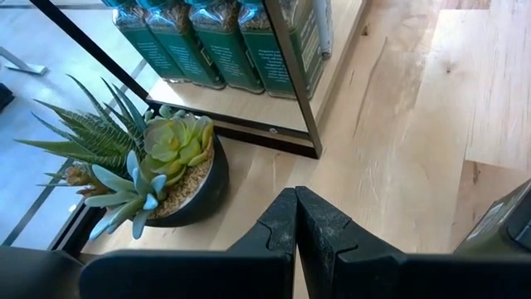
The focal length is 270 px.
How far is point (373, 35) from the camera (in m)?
0.308
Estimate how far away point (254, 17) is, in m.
0.172
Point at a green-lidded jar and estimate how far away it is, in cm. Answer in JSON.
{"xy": [251, 30], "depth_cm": 18.0}
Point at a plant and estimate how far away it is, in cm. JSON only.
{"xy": [131, 203], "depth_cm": 18.1}
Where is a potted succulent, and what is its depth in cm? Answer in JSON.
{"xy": [150, 167], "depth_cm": 20.6}
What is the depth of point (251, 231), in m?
0.068
